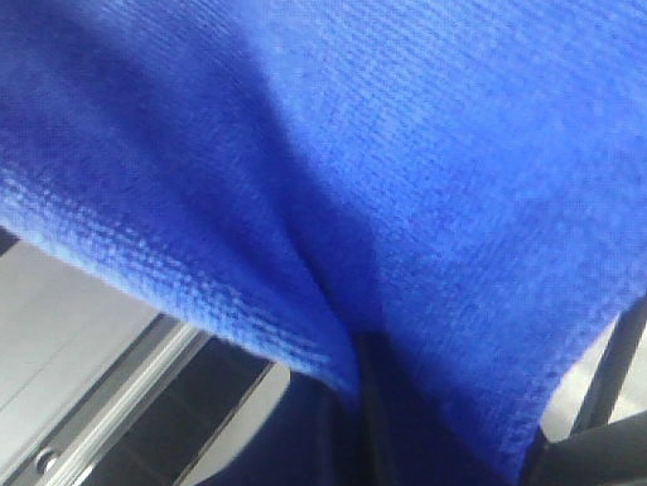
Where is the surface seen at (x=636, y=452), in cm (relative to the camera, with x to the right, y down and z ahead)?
(9.6, 6.4, 19.6)

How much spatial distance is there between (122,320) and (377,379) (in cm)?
29.7

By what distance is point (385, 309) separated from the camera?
0.374 feet

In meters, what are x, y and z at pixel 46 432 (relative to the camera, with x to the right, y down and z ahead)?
(-0.143, 0.097, 0.336)

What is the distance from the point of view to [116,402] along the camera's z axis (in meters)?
0.353

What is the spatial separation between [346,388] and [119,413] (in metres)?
0.286

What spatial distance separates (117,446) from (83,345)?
57 millimetres

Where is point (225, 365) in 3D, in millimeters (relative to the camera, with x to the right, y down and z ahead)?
(-56, 70, 369)

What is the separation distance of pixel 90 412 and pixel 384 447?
0.304 meters

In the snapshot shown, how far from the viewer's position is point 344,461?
9.6 cm

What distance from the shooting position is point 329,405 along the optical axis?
0.092 metres

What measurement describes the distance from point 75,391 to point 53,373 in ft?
0.049

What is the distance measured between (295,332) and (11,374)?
0.286 m

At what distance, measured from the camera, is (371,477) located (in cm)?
8.7

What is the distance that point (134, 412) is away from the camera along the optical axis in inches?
13.87

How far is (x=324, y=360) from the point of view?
4.00 inches

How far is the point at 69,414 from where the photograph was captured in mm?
343

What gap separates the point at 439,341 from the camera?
108mm
